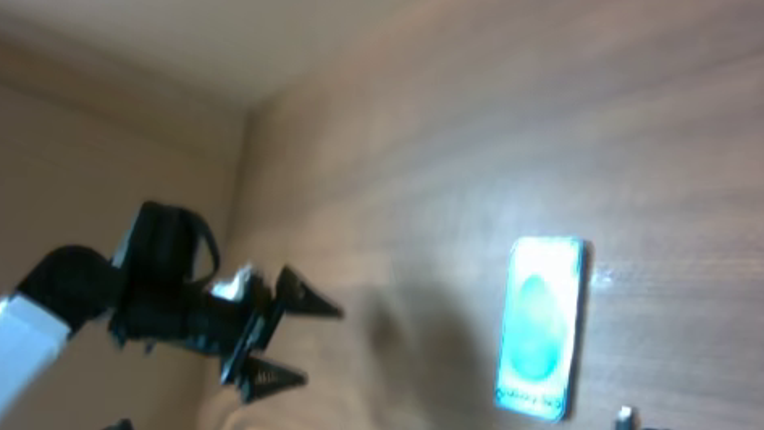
Input: From the image, estimate how long the phone really is. Reply in plain English.
Output: 0.151 meters or so.
Input: distance camera the phone
Reply in plain English.
Output: The phone sits about 0.453 meters away.
